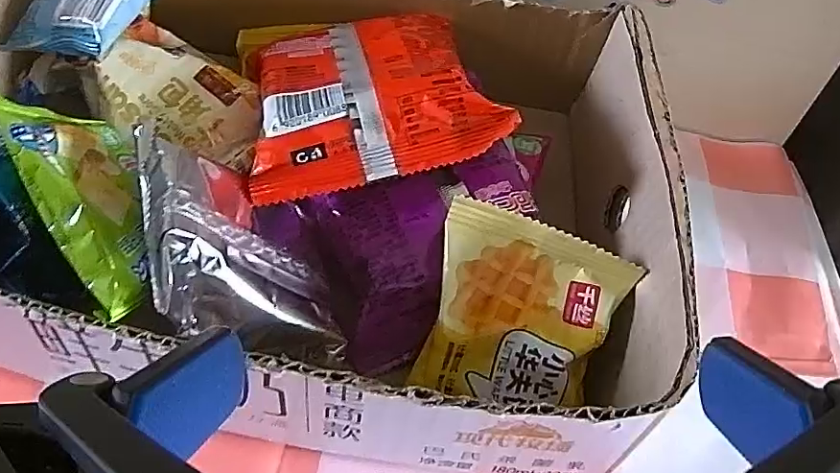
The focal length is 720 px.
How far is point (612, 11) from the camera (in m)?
0.322
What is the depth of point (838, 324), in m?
0.315
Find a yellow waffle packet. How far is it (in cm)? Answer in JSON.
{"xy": [520, 315], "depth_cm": 22.9}
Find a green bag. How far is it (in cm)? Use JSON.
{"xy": [71, 190], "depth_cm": 18.8}
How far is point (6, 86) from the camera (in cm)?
27.0
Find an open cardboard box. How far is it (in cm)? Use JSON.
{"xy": [664, 190], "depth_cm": 24.3}
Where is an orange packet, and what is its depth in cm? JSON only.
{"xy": [368, 104], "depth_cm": 24.6}
